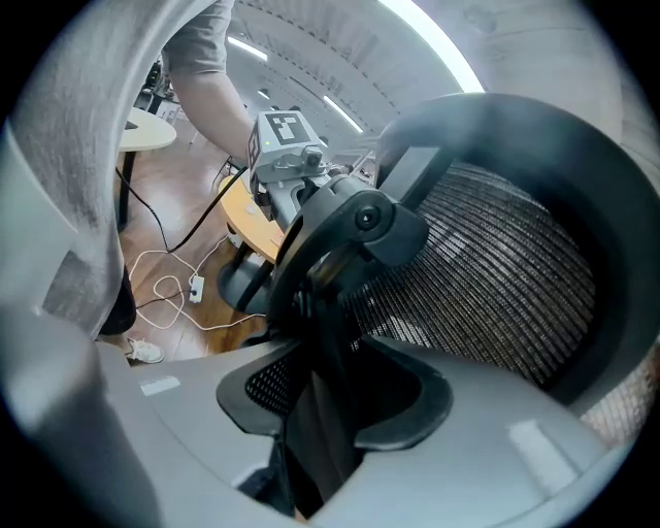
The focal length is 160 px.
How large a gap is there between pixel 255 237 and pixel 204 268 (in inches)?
32.17

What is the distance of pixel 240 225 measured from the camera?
1.749 ft

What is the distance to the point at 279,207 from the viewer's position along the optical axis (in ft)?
0.58

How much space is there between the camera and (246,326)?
958 mm

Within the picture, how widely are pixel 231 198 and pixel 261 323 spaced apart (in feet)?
2.89

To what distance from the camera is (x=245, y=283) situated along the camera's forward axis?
46.73 inches

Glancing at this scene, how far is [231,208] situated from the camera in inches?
21.84

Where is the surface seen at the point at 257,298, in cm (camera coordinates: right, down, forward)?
(-61.1, 30.9, 117.5)

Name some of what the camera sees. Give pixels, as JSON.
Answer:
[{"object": "mesh", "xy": [495, 277]}]

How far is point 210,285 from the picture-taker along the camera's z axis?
3.115 feet

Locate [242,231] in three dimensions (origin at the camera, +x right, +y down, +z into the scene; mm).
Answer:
(-327, -106, 518)

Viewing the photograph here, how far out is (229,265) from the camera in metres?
1.17

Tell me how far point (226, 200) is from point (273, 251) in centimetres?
31.1

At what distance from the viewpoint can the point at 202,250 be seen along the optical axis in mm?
1061
